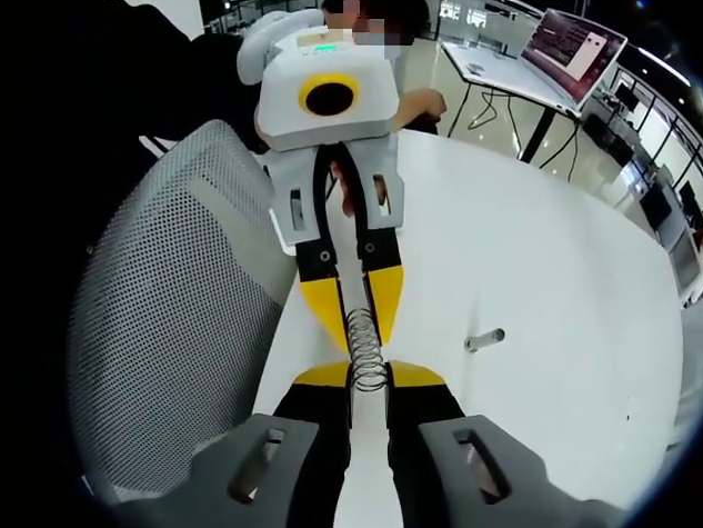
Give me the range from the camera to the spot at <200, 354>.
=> About 17.7 centimeters.
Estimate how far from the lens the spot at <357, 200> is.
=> Approximately 14.1 centimeters.
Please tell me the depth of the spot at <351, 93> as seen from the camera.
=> It's 8.5 centimeters away.
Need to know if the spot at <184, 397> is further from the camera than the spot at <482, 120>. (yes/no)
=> No
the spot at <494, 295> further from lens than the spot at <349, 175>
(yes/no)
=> Yes
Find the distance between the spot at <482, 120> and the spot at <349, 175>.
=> It's about 207.5 centimeters.
